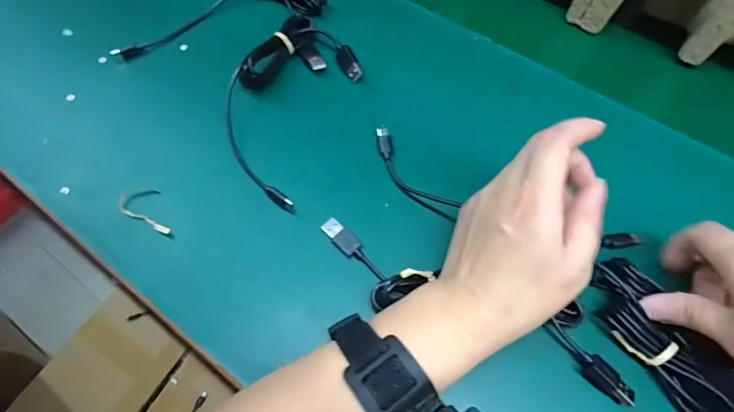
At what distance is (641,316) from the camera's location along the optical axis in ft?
0.930

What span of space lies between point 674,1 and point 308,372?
42.9cm

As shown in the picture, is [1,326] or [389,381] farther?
[1,326]

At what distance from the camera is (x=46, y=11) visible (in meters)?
0.451

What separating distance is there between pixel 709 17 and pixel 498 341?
1.060ft

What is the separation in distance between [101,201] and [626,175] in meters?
0.420

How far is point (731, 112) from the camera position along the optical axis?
424 millimetres

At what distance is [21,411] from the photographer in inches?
26.49

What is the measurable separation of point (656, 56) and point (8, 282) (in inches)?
54.77

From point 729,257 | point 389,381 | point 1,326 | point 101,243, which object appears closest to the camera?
point 389,381

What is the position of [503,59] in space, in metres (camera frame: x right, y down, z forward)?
(0.118, -0.128, 0.391)

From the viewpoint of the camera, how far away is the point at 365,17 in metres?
0.400

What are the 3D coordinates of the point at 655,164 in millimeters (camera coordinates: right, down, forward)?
(233, -34, 374)

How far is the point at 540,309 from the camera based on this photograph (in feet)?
0.765

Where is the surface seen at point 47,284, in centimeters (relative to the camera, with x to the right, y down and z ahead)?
(-86.2, 21.2, 113.9)

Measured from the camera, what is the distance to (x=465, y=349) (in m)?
0.231

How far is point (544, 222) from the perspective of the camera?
231mm

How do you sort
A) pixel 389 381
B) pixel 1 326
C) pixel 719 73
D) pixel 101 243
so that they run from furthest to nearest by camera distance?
pixel 1 326 > pixel 719 73 > pixel 101 243 > pixel 389 381

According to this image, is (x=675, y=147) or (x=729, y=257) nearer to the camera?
(x=729, y=257)

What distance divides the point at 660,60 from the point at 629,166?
0.138m

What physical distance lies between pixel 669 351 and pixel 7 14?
0.636 metres

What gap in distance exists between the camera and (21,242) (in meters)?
1.052

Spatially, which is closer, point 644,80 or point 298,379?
point 298,379
